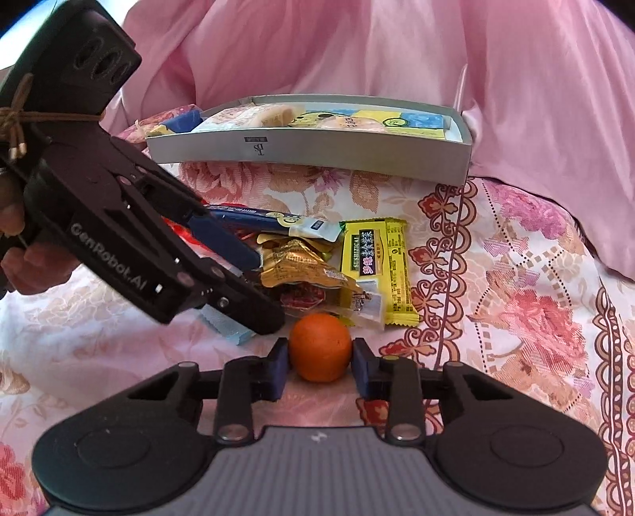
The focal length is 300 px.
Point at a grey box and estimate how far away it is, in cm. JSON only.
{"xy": [422, 158], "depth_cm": 19.9}
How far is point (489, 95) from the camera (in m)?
0.338
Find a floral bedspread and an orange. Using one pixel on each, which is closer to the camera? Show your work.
Floral bedspread: pixel (512, 296), depth ≈ 19.7 cm
Orange: pixel (320, 344), depth ≈ 12.9 cm
Depths: 12.9 < 19.7
Answer: orange
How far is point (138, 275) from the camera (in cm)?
8.6
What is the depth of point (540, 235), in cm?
19.5
